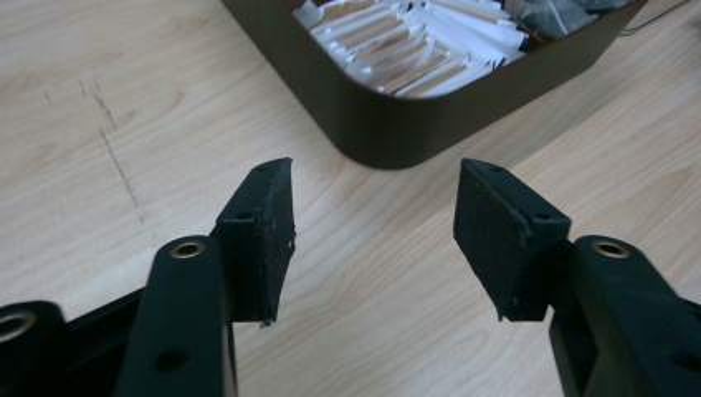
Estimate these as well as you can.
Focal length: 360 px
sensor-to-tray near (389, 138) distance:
19 cm.
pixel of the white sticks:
(405, 53)
